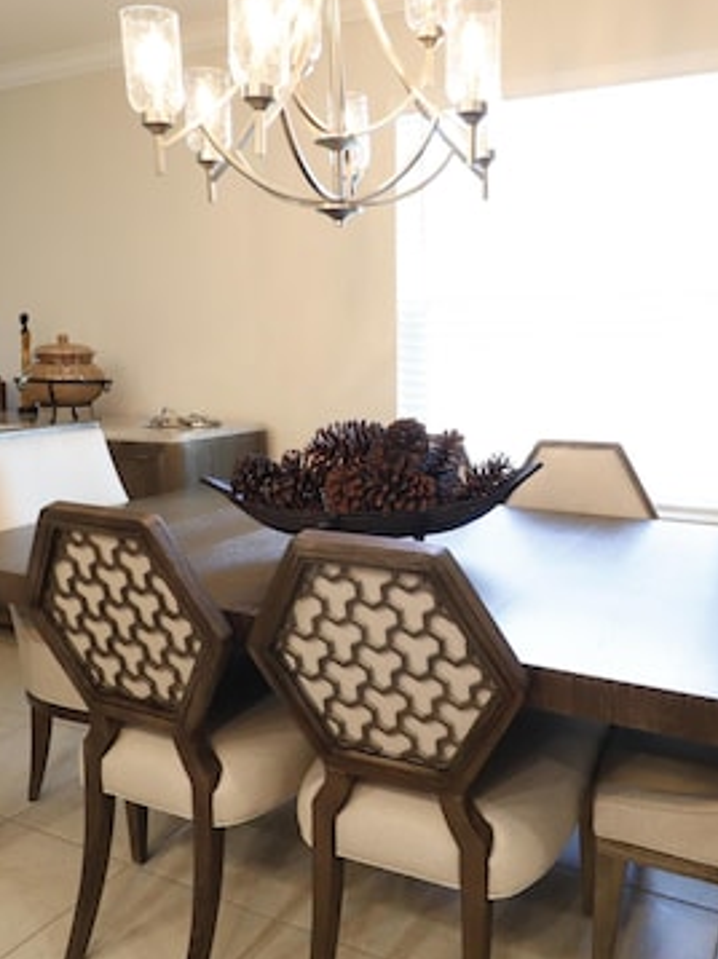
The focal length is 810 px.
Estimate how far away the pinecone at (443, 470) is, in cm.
167.9
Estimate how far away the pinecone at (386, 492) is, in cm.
159.6
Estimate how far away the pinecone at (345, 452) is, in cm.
169.2
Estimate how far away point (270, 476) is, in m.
1.664
